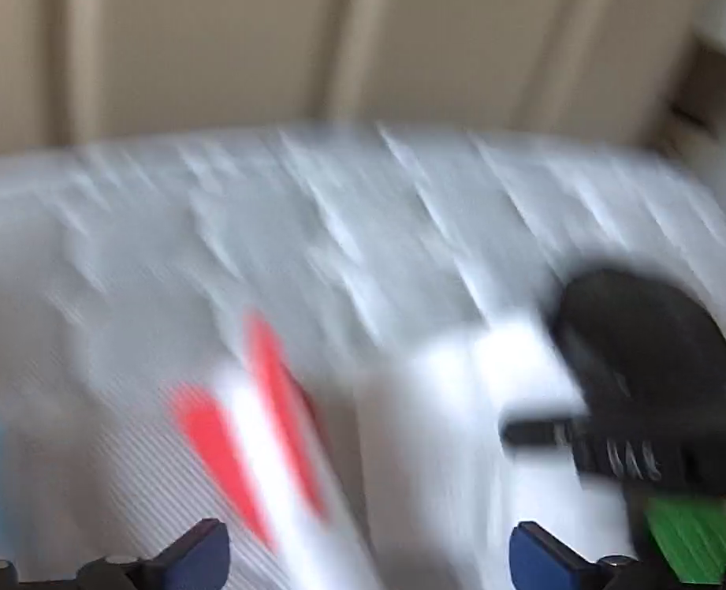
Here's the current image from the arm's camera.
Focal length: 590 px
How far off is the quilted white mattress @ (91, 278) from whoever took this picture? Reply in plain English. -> It's 287 millimetres away.
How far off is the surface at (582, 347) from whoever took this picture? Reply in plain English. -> It's 296 millimetres away.
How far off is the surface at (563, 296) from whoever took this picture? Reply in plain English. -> It's 317 millimetres away.
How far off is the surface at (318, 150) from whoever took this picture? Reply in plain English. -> It's 400 millimetres away.
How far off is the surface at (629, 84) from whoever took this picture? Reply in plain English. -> It's 496 millimetres away.
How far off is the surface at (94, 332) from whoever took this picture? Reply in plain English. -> It's 265 millimetres away.
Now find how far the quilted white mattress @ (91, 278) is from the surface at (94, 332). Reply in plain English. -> Roughly 37 millimetres in a straight line.
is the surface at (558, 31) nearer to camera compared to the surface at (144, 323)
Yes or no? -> no
